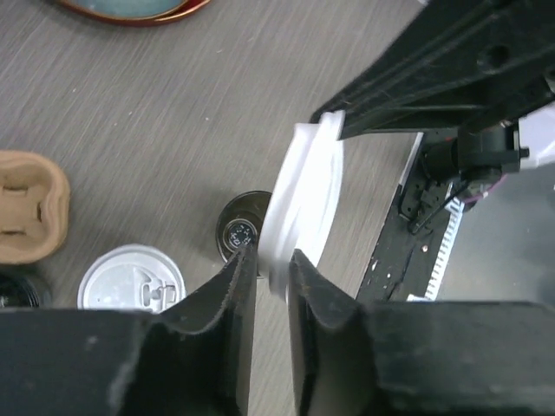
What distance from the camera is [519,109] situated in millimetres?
150

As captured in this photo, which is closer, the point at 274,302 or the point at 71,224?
the point at 71,224

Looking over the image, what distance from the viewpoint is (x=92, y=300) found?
286 millimetres

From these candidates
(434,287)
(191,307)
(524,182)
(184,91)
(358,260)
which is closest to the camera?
(191,307)

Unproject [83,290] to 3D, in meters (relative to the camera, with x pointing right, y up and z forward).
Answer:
(-0.165, -0.068, 0.286)

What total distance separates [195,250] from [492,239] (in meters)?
0.484

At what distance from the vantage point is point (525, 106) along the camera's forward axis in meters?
0.146

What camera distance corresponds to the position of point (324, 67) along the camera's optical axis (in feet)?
1.633

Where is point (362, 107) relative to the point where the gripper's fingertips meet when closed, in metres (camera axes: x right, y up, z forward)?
(0.041, 0.064, 0.002)

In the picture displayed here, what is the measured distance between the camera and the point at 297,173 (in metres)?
0.141

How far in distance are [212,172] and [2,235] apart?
224mm

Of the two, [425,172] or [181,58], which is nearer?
[181,58]

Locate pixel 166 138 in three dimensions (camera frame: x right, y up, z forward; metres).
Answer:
(-0.136, 0.088, 0.416)

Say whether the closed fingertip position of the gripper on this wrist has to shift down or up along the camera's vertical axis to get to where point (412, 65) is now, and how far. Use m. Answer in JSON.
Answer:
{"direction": "up", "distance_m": 0.077}

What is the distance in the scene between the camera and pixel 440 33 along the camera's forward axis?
0.130 metres

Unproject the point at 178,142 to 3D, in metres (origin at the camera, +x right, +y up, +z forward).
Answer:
(-0.124, 0.083, 0.420)

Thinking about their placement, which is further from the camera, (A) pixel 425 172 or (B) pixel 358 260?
(A) pixel 425 172

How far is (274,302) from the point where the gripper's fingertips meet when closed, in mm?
307

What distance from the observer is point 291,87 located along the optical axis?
0.477 metres

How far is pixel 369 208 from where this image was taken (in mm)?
498

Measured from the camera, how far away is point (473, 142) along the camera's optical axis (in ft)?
1.375

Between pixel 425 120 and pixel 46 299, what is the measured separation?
363mm

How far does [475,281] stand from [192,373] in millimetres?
611

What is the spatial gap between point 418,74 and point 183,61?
14.54 inches

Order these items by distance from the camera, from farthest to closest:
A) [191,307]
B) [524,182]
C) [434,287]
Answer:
[524,182] → [434,287] → [191,307]

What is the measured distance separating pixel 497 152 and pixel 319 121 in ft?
1.133

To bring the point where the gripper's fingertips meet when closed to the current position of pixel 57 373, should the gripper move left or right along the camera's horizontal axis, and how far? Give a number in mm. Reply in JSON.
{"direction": "left", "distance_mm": 16}
